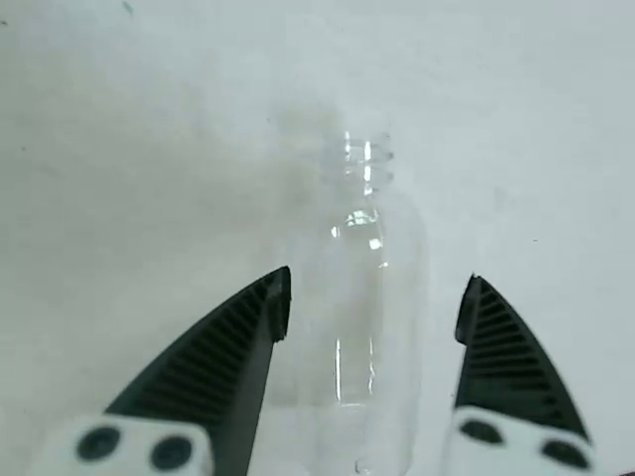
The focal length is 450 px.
Q1. How far back from the lens is pixel (x=24, y=101)?
A1. Approx. 12.9 centimeters

Q2. How far from the camera would you say pixel (x=448, y=82) is?
A2. Approx. 15.1 centimeters

Q3. I want to know how far the uncapped bottle at (x=372, y=229) is from the camera.
A3. Approx. 16.1 centimeters

Q4. Is pixel (x=192, y=32) out past 9 centimeters from the camera?
A4. Yes

Q5. How far off is pixel (x=190, y=379) from whoever took this picture?
A5. Approx. 9.2 centimeters

Q6. What distance is pixel (x=481, y=47) from the camera at?
A6. Approx. 15.0 centimeters

Q7. Which has the larger distance to the camera, pixel (x=356, y=397) or pixel (x=157, y=225)?
A7. Pixel (x=356, y=397)

